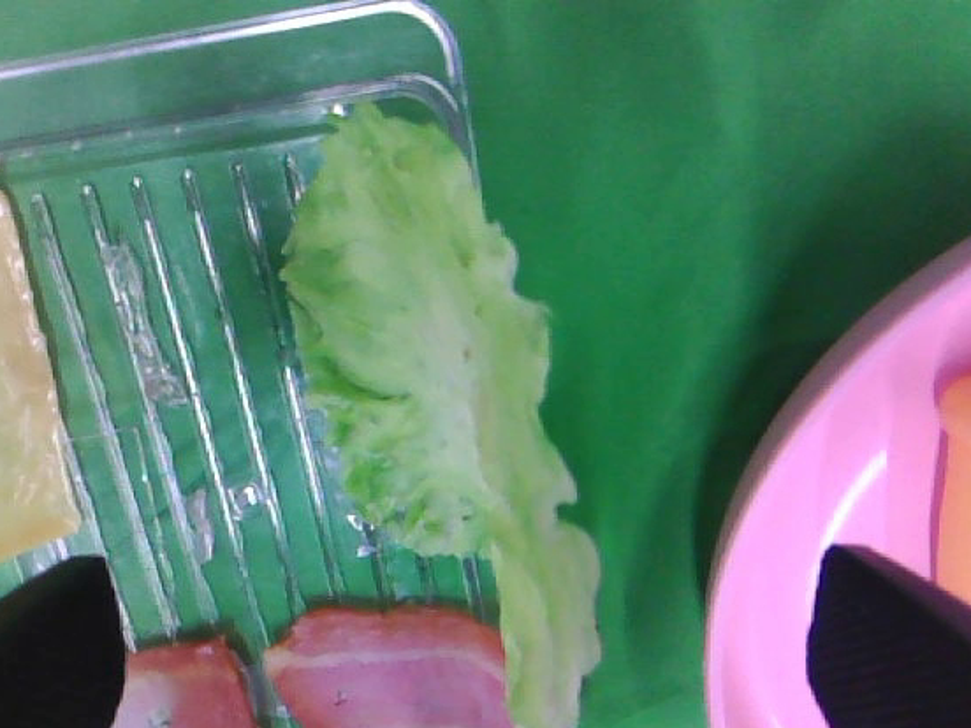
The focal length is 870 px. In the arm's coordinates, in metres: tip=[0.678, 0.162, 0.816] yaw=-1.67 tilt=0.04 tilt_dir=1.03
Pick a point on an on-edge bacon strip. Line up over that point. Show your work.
On-edge bacon strip: at (400, 690)
Spot straight below the gripper: (471, 407)
Error right in the picture ≈ -0.017 m
Error up in the picture ≈ -0.076 m
Picture right, in the arm's axes = (cos(yaw), sin(yaw)) = (cos(-1.67), sin(-1.67)) = (-0.099, -0.995)
Picture up, in the arm's axes = (-sin(yaw), cos(yaw)) = (0.995, -0.099)
Move = error right · picture right + error up · picture up = -0.017 · (-0.099, -0.995) + (-0.076) · (0.995, -0.099) = (-0.074, 0.024) m
New position = tip + move = (0.678, 0.162) + (-0.074, 0.024) = (0.604, 0.186) m
Length of the move = √((-0.074)² + 0.024²) = 0.078 m
Lined up to begin with (within 0.02 m)? 0.078 ≥ 0.02, so no
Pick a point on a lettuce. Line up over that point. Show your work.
Lettuce: at (380, 359)
Spot straight below the gripper: (471, 407)
Error right in the picture ≈ -0.020 m
Error up in the picture ≈ 0.011 m
Picture right, in the arm's axes = (cos(yaw), sin(yaw)) = (cos(-1.67), sin(-1.67)) = (-0.099, -0.995)
Picture up, in the arm's axes = (-sin(yaw), cos(yaw)) = (0.995, -0.099)
Move = error right · picture right + error up · picture up = -0.020 · (-0.099, -0.995) + 0.011 · (0.995, -0.099) = (0.013, 0.019) m
New position = tip + move = (0.678, 0.162) + (0.013, 0.019) = (0.691, 0.181) m
Length of the move = √(0.013² + 0.019²) = 0.023 m
Lined up to begin with (within 0.02 m)? 0.023 ≥ 0.02, so no
